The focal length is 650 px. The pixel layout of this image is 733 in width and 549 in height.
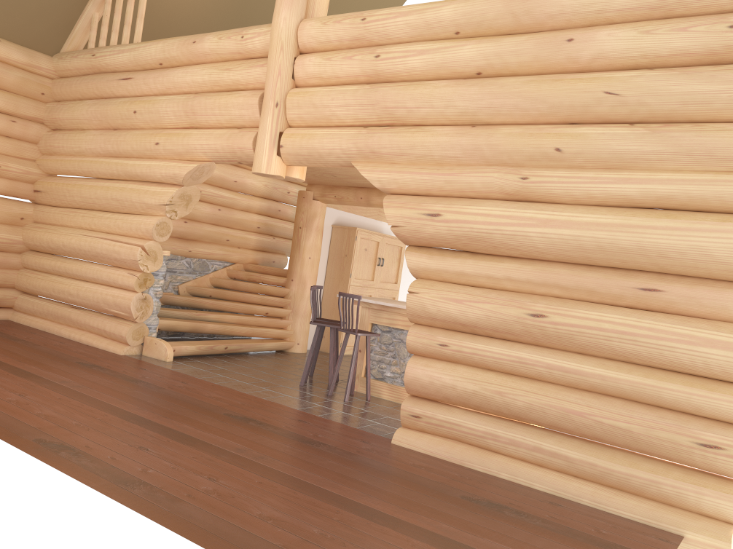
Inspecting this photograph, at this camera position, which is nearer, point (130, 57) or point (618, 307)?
point (618, 307)

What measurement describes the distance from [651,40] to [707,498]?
144 inches

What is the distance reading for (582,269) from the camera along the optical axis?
5.61m

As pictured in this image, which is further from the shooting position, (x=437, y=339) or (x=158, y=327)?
(x=158, y=327)

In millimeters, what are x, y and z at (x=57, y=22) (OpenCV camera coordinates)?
(-4924, -4029, 10303)

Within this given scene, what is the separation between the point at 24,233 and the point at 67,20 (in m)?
3.50

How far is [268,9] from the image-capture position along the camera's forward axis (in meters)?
12.3

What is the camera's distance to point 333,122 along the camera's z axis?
7280mm

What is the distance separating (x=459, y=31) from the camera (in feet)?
21.3

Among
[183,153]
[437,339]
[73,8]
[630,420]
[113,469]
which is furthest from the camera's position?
[73,8]

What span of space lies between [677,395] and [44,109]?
33.4ft

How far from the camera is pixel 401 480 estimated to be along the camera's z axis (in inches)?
204

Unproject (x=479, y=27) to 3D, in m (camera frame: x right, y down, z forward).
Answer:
(1.11, -2.43, 6.34)

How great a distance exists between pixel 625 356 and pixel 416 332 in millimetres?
1958

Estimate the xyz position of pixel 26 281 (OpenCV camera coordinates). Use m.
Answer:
(-5.50, 0.11, 10.46)

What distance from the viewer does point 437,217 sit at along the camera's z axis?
20.5 ft

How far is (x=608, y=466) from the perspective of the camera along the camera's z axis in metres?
5.23

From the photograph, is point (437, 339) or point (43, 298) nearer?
point (437, 339)

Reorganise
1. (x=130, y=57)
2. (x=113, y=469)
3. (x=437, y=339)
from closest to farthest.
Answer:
(x=113, y=469) < (x=437, y=339) < (x=130, y=57)

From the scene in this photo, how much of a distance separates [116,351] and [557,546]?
22.0 feet

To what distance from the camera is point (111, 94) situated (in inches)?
386

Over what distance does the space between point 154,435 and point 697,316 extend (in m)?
4.53

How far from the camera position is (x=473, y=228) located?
19.7 feet
